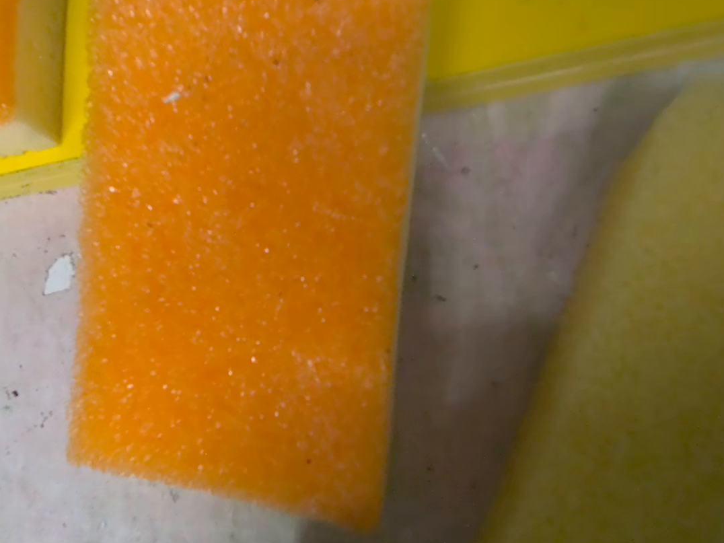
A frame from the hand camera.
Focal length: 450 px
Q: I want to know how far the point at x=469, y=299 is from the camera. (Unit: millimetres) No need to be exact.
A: About 109 mm
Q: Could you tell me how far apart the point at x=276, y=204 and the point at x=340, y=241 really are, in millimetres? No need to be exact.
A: About 14 mm
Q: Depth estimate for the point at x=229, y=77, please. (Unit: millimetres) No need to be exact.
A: About 90 mm
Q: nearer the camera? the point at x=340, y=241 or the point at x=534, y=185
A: The point at x=340, y=241
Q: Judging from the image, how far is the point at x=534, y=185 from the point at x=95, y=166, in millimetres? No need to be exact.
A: About 96 mm
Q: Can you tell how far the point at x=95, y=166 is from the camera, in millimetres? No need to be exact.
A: About 90 mm
